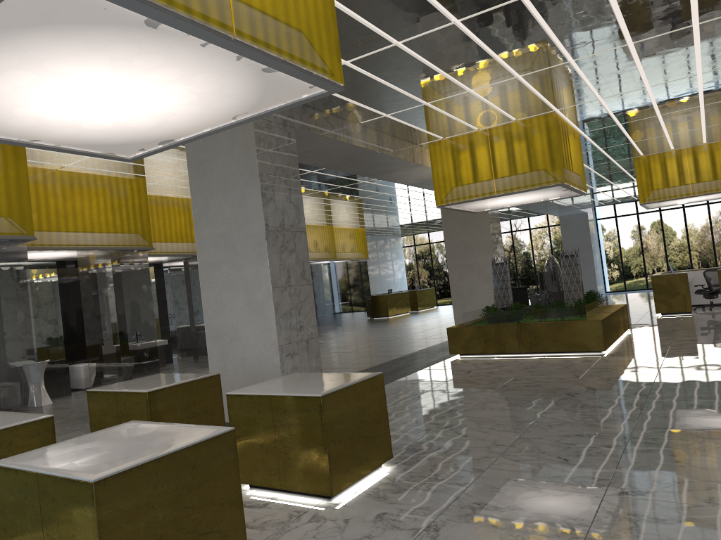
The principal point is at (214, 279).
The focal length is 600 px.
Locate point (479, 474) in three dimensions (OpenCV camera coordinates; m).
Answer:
(2.96, 2.19, 6.73)

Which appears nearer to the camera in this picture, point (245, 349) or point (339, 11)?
point (339, 11)

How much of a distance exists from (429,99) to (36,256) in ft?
34.2

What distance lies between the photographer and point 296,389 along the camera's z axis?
22.3 feet

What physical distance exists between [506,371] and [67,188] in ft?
36.4

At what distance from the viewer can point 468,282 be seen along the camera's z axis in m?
21.5

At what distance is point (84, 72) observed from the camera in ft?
15.6

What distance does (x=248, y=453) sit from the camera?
6894 millimetres

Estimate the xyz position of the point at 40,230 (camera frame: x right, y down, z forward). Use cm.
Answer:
(-409, -113, 1413)

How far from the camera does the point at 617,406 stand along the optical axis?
30.1 ft

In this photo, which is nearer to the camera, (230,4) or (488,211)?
(230,4)

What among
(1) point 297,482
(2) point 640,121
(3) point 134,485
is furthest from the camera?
(2) point 640,121

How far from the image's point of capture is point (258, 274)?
10.5 metres

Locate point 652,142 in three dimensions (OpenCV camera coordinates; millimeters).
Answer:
(14300, -4467, 19603)

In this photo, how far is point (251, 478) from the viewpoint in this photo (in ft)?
22.6

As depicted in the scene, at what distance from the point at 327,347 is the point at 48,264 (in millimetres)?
11349

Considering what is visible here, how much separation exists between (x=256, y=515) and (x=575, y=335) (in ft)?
39.0

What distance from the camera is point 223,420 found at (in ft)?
29.6

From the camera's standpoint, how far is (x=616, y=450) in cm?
707

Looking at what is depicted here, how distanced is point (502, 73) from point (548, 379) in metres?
6.01

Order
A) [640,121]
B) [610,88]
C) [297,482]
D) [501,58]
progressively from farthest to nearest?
1. [640,121]
2. [610,88]
3. [501,58]
4. [297,482]

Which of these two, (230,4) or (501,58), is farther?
(501,58)

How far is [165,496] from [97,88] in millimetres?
3364
